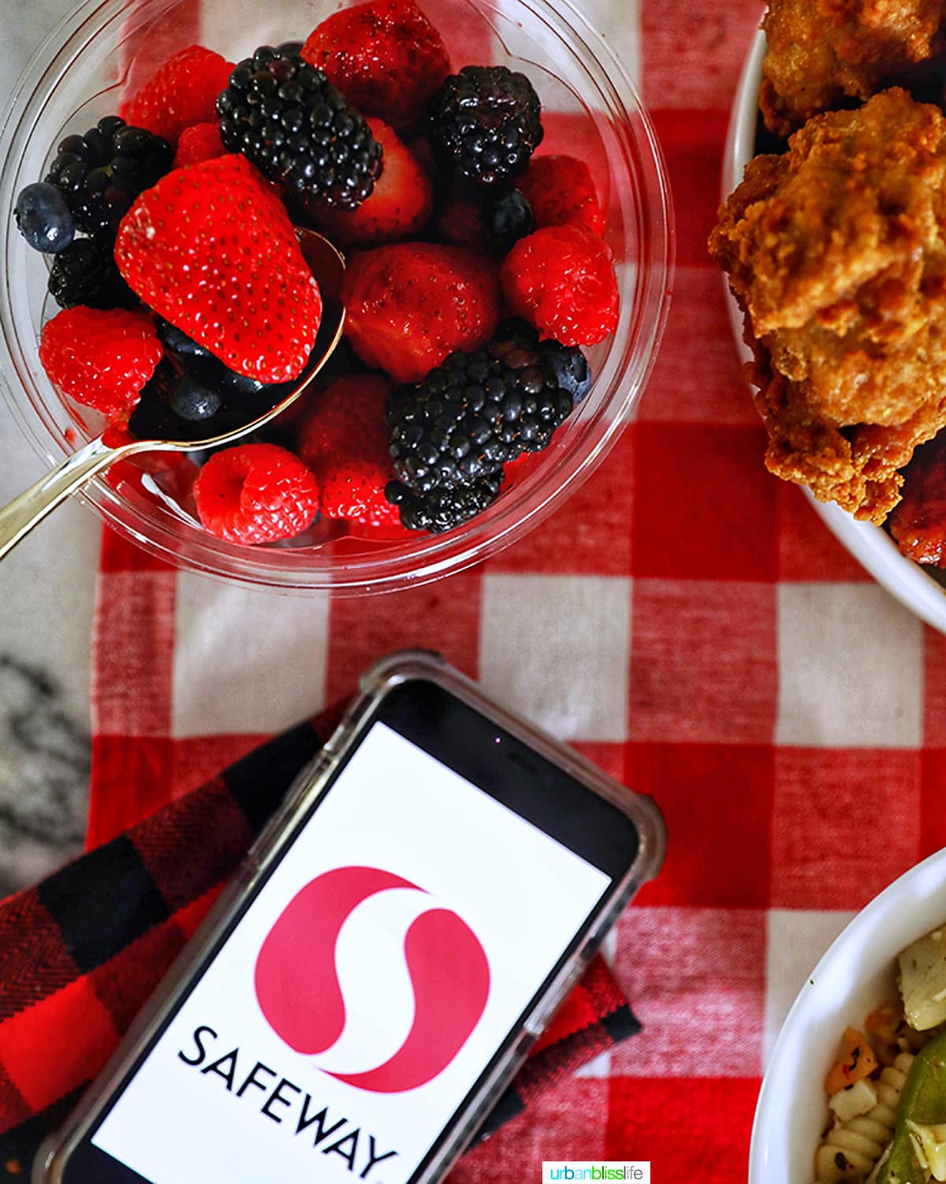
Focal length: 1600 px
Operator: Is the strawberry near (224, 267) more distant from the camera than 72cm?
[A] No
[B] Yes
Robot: [A]
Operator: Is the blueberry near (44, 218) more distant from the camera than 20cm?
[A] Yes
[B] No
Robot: [A]
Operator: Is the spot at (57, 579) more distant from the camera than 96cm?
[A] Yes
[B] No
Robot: [B]
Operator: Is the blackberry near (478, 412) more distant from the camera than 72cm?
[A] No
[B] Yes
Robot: [A]
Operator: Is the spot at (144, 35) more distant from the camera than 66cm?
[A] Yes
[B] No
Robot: [B]
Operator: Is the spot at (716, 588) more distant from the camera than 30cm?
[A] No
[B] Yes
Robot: [B]
